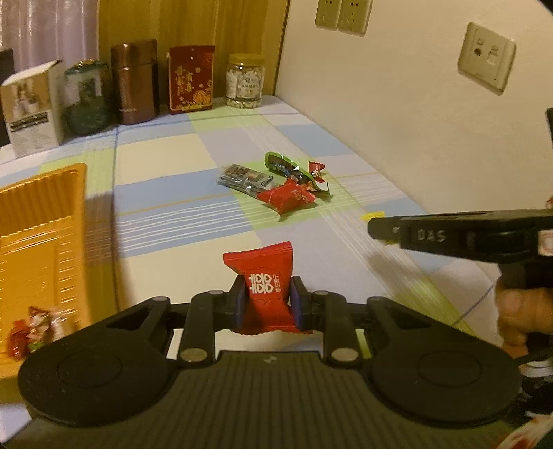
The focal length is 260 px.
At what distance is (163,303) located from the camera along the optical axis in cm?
9.0

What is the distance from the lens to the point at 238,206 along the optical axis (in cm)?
34.5

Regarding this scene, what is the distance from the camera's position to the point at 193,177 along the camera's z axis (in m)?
0.382

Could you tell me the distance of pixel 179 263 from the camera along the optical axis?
0.265 metres

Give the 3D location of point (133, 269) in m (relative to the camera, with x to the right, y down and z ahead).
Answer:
(-0.147, 0.054, 0.249)

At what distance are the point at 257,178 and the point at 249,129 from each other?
8.52 inches

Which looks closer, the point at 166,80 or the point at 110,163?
the point at 110,163

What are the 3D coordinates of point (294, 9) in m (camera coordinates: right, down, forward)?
(0.069, -0.582, 0.541)

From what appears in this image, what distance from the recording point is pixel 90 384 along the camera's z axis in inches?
1.61

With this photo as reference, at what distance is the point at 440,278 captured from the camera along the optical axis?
28.8 cm

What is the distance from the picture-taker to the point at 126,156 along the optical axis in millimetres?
410

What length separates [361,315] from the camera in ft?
0.304

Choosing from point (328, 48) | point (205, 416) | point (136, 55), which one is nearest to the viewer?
point (205, 416)

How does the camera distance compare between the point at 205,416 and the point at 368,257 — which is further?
the point at 368,257

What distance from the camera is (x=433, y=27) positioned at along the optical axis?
0.265 metres

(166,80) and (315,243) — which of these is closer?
(315,243)

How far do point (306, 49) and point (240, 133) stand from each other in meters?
0.310

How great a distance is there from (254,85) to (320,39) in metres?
0.204

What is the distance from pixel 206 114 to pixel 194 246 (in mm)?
409

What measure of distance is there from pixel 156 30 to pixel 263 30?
0.968 ft

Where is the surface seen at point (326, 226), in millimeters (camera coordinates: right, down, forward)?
(76, 10, 338)

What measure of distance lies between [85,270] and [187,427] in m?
0.192

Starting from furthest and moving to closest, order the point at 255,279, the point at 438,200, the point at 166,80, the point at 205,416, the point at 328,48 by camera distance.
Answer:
the point at 166,80 → the point at 328,48 → the point at 438,200 → the point at 255,279 → the point at 205,416
